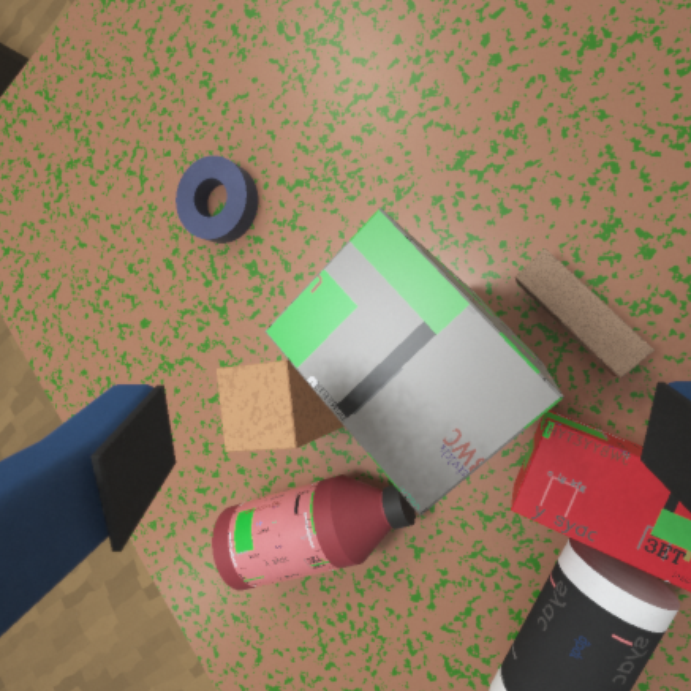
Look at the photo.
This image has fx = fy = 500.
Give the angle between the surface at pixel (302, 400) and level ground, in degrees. Roughly 90 degrees
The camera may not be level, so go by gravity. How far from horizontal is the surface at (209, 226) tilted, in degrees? Roughly 0 degrees
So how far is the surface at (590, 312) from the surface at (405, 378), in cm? Roughly 21 cm
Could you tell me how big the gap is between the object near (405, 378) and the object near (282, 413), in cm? Roughly 5 cm
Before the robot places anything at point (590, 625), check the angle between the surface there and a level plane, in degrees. Roughly 18 degrees
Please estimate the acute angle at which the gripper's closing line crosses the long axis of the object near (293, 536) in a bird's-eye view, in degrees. Roughly 19 degrees
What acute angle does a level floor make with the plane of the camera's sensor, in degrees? Roughly 20 degrees
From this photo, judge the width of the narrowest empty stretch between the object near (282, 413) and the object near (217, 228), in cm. Roughly 12 cm
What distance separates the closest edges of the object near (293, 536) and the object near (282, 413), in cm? Roughly 4 cm
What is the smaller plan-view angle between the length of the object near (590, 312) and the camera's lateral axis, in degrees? Roughly 46 degrees
